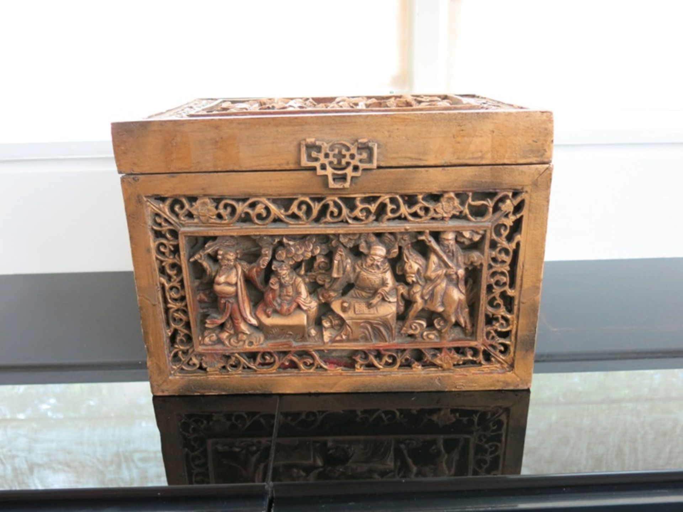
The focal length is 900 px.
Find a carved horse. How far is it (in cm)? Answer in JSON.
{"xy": [423, 293], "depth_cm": 56.7}
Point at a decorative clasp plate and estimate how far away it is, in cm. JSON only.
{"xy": [339, 159], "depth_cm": 53.5}
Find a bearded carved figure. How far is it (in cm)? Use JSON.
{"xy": [364, 293], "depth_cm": 57.0}
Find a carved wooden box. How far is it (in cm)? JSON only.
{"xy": [337, 241], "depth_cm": 56.1}
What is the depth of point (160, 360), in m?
0.582
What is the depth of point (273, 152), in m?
0.537
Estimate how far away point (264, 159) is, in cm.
53.9
